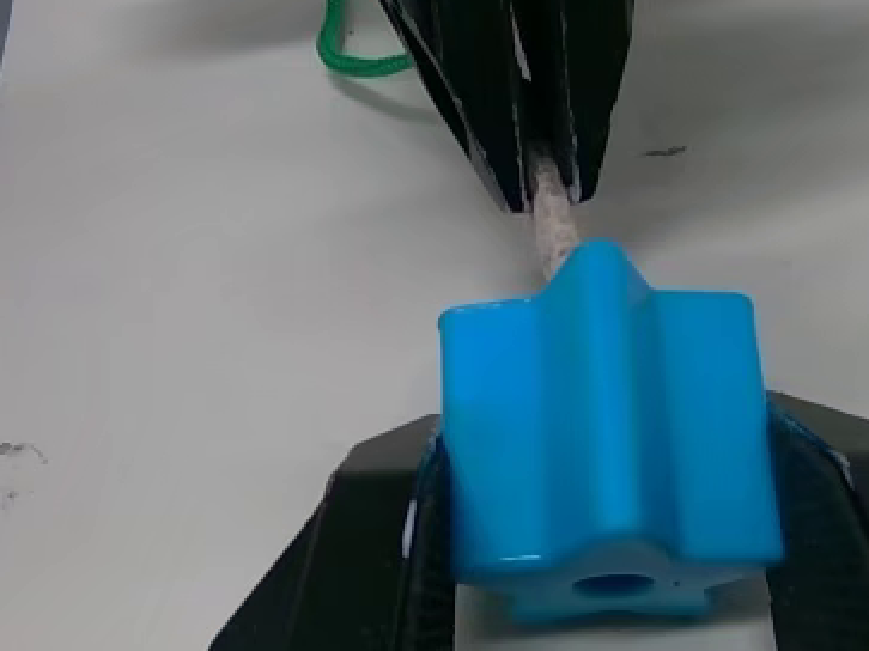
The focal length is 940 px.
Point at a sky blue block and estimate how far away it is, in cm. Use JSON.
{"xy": [606, 451], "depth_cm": 7.6}
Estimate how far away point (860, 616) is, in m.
0.067
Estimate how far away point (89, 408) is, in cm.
11.0
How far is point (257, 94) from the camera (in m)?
0.135
